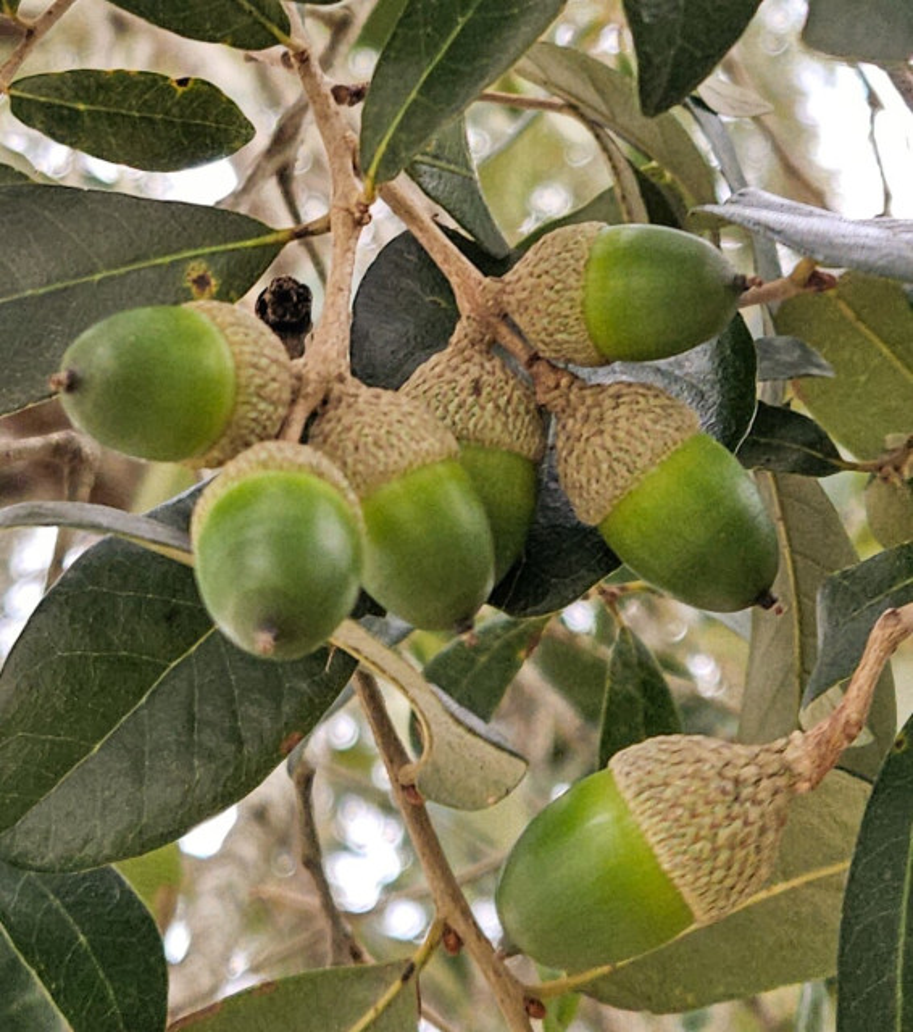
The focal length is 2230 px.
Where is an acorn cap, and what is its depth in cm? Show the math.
Position in the image: (708, 813)
Endpoints: (663, 736), (755, 890)
Size in pixels = sqrt((755 - 663)^2 + (890 - 736)^2) = 179 px
Actual size ≈ 1.3 cm
Depth = focal length * actual size / size in pixels = 2230 * 1.3 / 179 = 16.2 cm
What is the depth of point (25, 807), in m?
0.16
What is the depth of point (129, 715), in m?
0.17
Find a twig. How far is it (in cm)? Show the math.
Position in the image: (318, 874)
Endpoints: (302, 750), (346, 963)
Size in pixels = sqrt((346 - 302)^2 + (963 - 750)^2) = 217 px
Actual size ≈ 2.2 cm
Depth = focal length * actual size / size in pixels = 2230 * 2.2 / 217 = 22.6 cm
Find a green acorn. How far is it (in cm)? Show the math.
Position in the image: (647, 848)
Endpoints: (505, 932), (799, 765)
Size in pixels = sqrt((799 - 505)^2 + (932 - 765)^2) = 338 px
Actual size ≈ 2.5 cm
Depth = focal length * actual size / size in pixels = 2230 * 2.5 / 338 = 16.5 cm
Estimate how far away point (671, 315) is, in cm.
16.0
